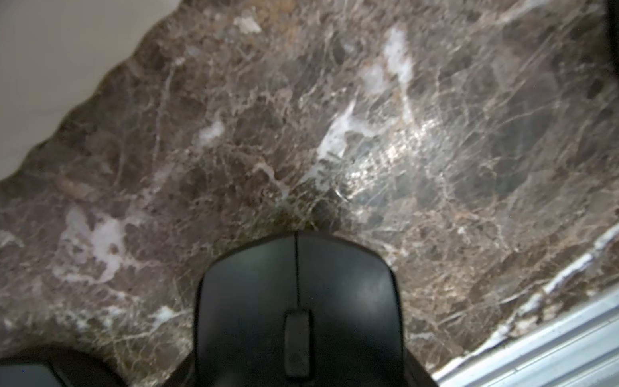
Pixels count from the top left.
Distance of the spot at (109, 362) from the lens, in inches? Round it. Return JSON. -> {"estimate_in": 4}
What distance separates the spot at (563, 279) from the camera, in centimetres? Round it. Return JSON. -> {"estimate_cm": 12}
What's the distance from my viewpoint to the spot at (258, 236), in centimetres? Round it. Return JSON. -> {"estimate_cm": 10}
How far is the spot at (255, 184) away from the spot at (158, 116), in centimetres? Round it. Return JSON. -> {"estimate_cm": 3}
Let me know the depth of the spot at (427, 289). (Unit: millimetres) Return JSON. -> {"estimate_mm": 116}
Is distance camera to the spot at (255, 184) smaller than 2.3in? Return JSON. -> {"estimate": false}
